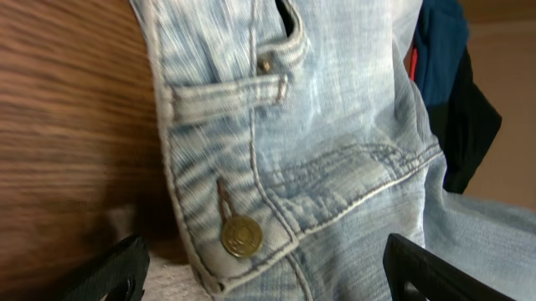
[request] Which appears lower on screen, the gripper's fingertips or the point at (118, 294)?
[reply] The point at (118, 294) is lower in the picture.
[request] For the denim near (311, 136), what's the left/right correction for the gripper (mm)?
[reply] From here, 26 millimetres right.
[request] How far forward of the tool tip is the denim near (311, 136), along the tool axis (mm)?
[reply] 75 millimetres or so.
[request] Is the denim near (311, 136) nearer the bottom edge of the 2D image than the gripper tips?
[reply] No.
